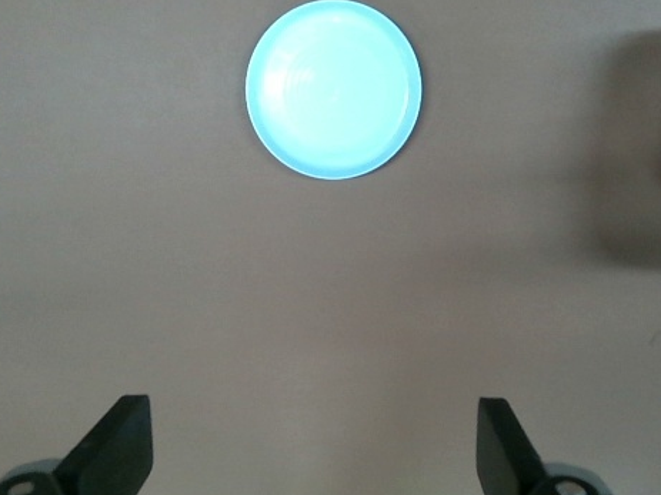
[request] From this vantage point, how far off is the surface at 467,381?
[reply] ~654 mm
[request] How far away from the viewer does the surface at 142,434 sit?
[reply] ~150 mm
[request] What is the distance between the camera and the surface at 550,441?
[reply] ~664 mm
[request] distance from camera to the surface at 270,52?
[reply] ~576 mm
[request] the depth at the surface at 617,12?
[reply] ~548 mm
